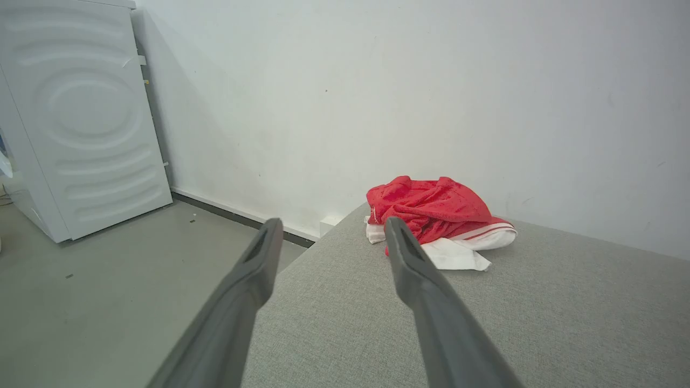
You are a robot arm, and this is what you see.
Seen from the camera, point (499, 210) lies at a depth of 65.5 centimetres.
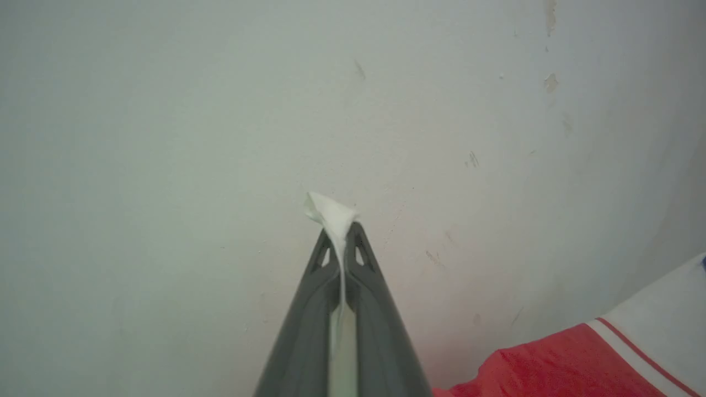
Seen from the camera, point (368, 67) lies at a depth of 19.4 centimetres.
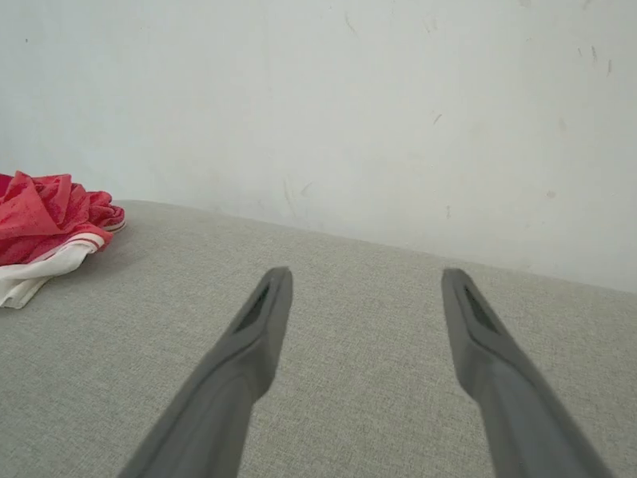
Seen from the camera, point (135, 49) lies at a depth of 65.5 centimetres.
